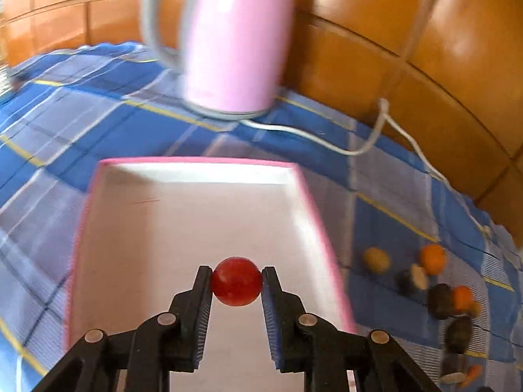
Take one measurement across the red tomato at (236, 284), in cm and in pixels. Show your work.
Physical size: about 2.4 cm
Edges: (236, 256), (236, 305)
Size in pixels = 305 - 256 = 49 px
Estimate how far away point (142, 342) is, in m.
0.06
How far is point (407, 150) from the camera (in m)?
0.36
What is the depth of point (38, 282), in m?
0.14
